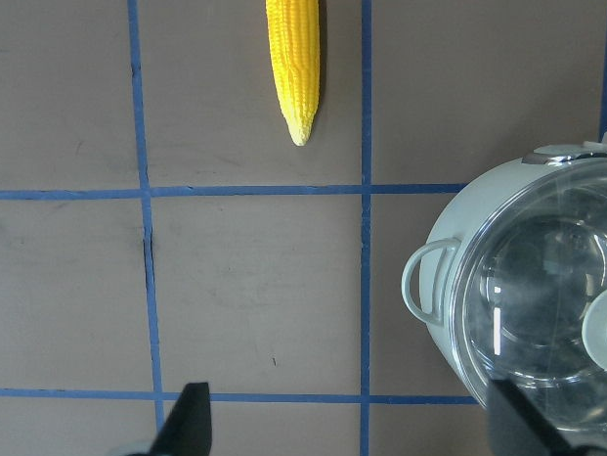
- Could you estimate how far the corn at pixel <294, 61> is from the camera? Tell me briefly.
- Close to 16.9 in.
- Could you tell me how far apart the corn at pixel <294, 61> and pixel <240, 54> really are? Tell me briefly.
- Estimated: 2.8 in.
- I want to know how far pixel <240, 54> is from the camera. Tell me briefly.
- 18.4 in.
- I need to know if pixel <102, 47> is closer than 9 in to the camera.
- no
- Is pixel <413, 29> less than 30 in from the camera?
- yes
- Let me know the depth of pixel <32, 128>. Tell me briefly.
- Roughly 19.4 in.
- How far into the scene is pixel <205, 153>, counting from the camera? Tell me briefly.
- About 19.1 in.
